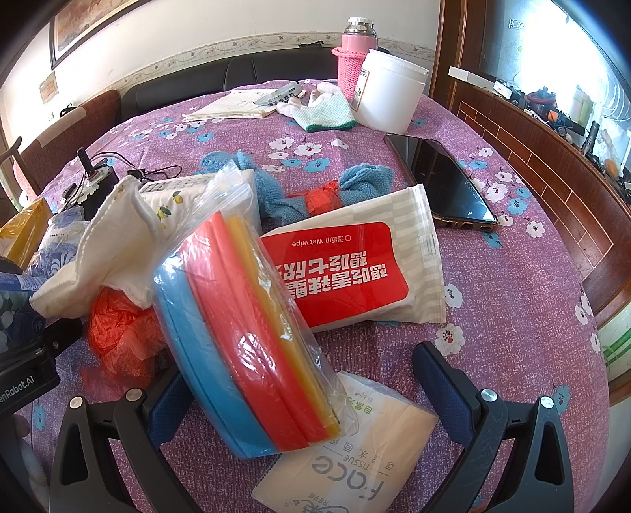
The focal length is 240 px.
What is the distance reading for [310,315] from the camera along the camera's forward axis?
0.10m

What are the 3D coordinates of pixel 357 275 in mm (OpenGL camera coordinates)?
(20, -1, -106)

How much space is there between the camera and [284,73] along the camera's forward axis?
3.354 feet

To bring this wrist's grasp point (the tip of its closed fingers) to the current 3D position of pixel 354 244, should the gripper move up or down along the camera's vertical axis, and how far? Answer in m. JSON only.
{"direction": "up", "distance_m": 0.049}

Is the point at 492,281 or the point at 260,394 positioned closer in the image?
the point at 260,394

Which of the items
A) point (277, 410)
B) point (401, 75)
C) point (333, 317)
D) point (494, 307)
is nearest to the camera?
point (277, 410)

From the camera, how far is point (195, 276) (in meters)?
0.07

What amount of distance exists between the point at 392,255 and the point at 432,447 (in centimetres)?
9.7

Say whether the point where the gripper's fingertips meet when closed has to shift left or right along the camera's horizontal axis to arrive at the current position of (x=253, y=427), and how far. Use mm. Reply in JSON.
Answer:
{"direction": "left", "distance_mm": 19}

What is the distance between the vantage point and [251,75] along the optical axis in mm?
1010

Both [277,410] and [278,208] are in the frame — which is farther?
[278,208]

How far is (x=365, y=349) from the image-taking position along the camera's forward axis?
112 millimetres

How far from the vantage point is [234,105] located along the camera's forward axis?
369 mm

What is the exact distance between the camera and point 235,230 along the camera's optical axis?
7.2 centimetres

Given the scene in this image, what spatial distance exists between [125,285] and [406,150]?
0.897ft

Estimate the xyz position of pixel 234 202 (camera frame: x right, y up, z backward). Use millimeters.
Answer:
(-36, 33, -106)

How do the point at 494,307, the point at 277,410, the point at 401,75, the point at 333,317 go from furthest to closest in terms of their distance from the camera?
the point at 401,75 > the point at 494,307 > the point at 333,317 > the point at 277,410

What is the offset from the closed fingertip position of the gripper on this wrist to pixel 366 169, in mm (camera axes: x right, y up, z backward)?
(32, 99, -6)

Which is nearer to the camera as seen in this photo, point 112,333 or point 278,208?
point 112,333

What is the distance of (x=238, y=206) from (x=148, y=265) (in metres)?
0.06

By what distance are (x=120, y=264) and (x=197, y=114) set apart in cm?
41.8

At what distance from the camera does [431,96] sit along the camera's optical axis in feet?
3.61

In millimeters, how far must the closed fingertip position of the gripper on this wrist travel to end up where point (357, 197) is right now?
85

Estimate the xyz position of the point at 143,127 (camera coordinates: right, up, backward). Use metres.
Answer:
(-0.393, 0.338, -0.386)

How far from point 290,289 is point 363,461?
7.4cm

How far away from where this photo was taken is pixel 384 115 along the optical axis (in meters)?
0.25

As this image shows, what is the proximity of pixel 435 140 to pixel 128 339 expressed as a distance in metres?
0.35
